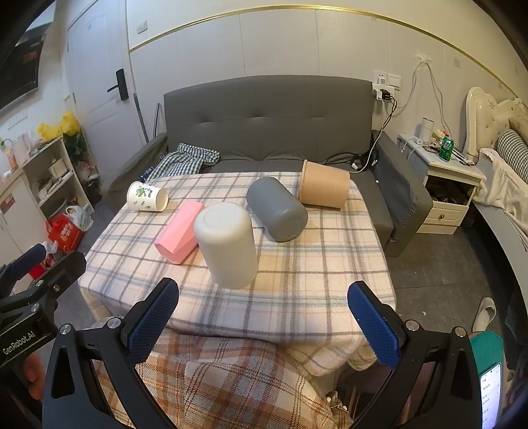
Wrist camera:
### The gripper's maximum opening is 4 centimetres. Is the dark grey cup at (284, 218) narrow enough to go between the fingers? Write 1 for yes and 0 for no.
0

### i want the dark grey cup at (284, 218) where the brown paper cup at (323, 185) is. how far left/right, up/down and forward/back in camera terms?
Right 7.5 centimetres; up 5.9 centimetres; forward 5.1 centimetres

